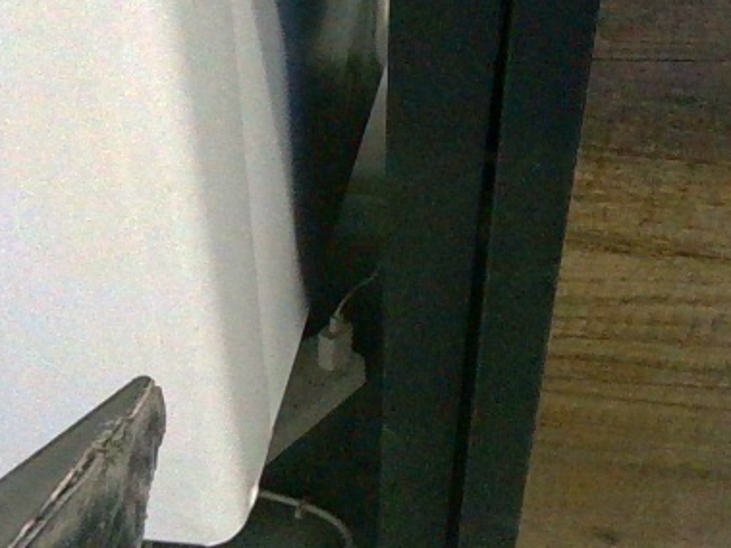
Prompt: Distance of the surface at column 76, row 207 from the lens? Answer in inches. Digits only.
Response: 10.5

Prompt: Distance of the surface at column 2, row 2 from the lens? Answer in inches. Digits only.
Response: 9.2

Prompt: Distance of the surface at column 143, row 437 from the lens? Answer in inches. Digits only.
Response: 3.8

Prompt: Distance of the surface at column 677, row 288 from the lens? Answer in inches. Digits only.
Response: 13.4

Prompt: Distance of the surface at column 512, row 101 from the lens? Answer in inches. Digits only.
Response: 11.3

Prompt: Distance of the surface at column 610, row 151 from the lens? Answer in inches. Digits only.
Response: 12.0

